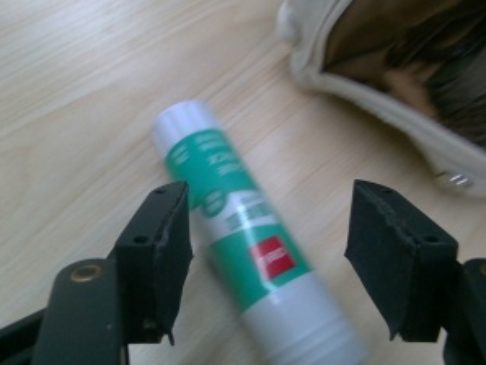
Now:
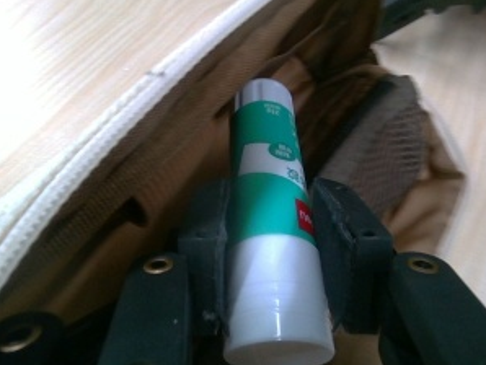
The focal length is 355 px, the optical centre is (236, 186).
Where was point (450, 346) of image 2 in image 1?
on the gripper
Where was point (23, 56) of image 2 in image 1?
out of view
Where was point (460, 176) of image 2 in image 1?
out of view
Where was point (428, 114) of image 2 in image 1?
out of view
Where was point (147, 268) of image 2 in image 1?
on the gripper
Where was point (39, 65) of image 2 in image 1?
out of view
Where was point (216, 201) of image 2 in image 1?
on the gripper
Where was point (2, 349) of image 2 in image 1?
on the gripper
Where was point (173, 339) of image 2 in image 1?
on the gripper
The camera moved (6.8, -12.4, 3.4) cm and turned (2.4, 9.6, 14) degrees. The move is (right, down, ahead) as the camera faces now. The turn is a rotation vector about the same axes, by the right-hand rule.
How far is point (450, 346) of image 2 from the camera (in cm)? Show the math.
In image 1: it moves with the camera, so can't triangulate
Depth by eye ≈ 5.1 cm
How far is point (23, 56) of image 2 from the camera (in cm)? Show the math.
In image 1: out of view, so can't triangulate
Depth by eye ≈ 23.0 cm
